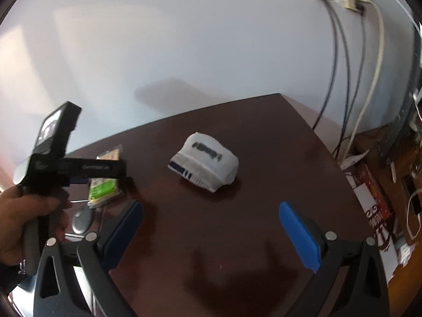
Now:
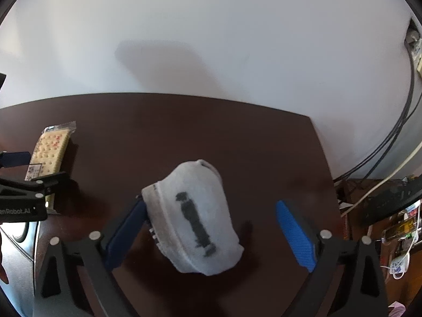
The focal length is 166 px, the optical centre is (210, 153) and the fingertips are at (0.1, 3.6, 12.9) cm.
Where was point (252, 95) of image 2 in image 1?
[232, 93]
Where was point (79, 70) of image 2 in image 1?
[114, 115]
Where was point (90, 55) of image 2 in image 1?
[120, 102]
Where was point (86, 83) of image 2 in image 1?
[123, 123]
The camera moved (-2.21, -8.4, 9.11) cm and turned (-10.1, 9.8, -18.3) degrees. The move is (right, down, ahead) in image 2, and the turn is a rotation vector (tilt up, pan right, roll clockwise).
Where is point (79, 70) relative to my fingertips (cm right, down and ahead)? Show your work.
In image 1: (114, 115)
Lens distortion: too large to triangulate
Estimated depth ≈ 16.7 cm
Right of the camera ≈ -19.8 cm
Down from the camera ≈ -12.5 cm
Offset = (right, down, depth) - fingertips = (-19.8, -12.5, 16.7) - (0.1, 3.6, 12.9) = (-19.9, -16.1, 3.8) cm
Between the fingers? no
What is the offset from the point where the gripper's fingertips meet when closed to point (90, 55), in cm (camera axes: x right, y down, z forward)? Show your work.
In image 1: (120, 102)
Lens distortion: too large to triangulate
Estimated depth ≈ 15.1 cm
Right of the camera ≈ -16.4 cm
Down from the camera ≈ -13.4 cm
Offset = (right, down, depth) - fingertips = (-16.4, -13.4, 15.1) - (0.1, 3.6, 12.9) = (-16.5, -17.0, 2.2) cm
Between the fingers? no
